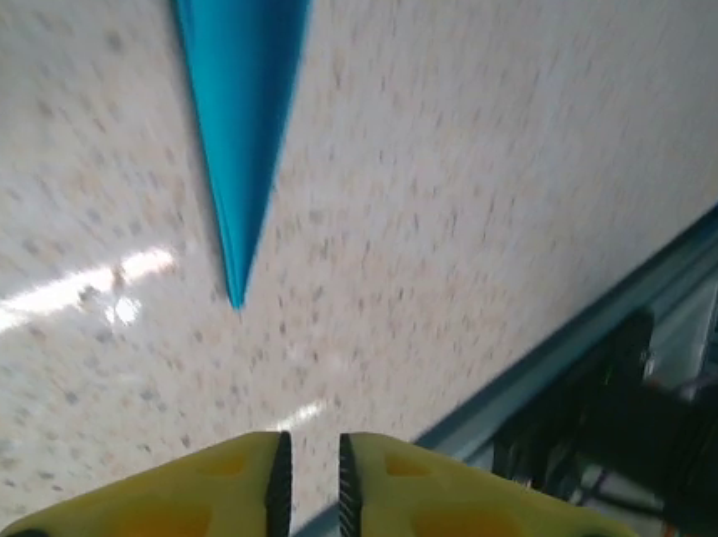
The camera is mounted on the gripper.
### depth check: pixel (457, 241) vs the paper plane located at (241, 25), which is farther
pixel (457, 241)

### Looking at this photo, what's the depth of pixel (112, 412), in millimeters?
approx. 178 millimeters

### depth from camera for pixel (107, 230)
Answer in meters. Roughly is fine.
approx. 0.16 meters

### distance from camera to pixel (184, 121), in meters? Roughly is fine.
approx. 0.17 meters

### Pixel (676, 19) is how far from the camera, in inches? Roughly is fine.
approx. 16 inches

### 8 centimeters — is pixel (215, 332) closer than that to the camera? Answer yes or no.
no

